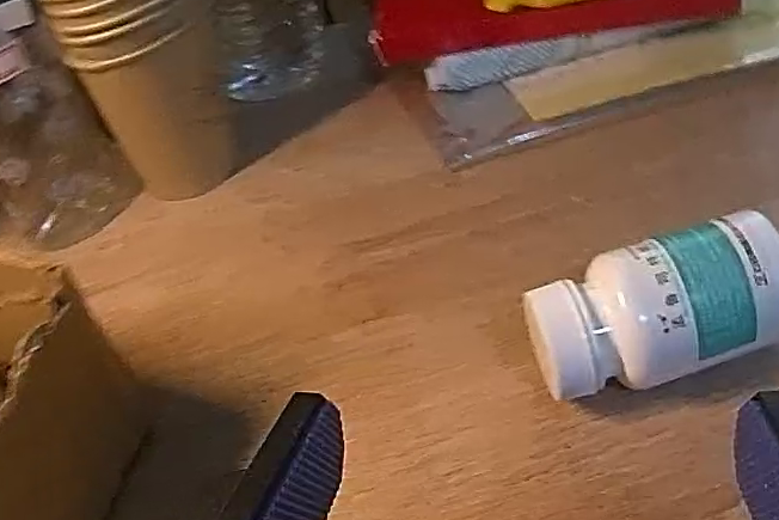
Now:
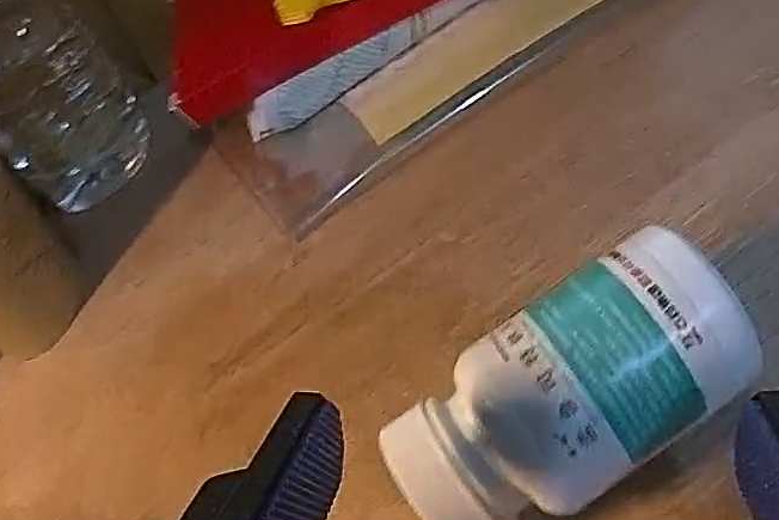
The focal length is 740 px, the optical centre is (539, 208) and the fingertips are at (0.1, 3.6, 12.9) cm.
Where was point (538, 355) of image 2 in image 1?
[660, 261]
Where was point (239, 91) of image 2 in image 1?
[429, 47]
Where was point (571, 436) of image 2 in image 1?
[669, 319]
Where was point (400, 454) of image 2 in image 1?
[543, 304]
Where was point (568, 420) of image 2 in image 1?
[670, 307]
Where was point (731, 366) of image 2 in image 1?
out of view
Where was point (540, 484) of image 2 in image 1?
[634, 352]
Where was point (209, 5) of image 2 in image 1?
out of view
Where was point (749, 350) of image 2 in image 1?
out of view
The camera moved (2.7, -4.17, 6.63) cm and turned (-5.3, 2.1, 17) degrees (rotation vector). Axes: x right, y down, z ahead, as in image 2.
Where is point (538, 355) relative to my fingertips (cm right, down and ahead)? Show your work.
In image 1: (660, 261)
Lens distortion: small
Corrected for the turn = (660, 261) rotated by (5.3, -2.1, -17) degrees = (633, 160)
Parallax in y = 160 - 355 = -195 px
Pixels from centre = 160 - 208 = -48 px
Depth = (focal length * move down - pixels from centre * move ahead) / parallax = (740 * (-4.17) - (-48) * 6.63) / (-195) = (-3085.8 - (-318.24)) / (-195) = -2767.56 / (-195) = 14.2 cm
Right of the camera = (x - centre x) * depth / focal length = (538 - 539) * 14.2 / 740 = 0.0 cm
Down from the camera = (y - centre y) * depth / focal length = (355 - 208) * 14.2 / 740 = 2.8 cm
Offset = (right, down, depth) - fingertips = (0.0, 2.8, 14.2) - (0.1, 3.6, 12.9) = (-0.1, -0.8, 1.3) cm
Between the fingers? maybe
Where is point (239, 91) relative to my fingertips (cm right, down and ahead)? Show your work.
In image 1: (429, 47)
Lens distortion: too large to triangulate
Depth by eye ≈ 26.5 cm
Right of the camera ≈ -11.5 cm
Down from the camera ≈ -4.5 cm
Offset = (right, down, depth) - fingertips = (-11.5, -4.5, 26.5) - (0.1, 3.6, 12.9) = (-11.6, -8.1, 13.6) cm
Between the fingers? no
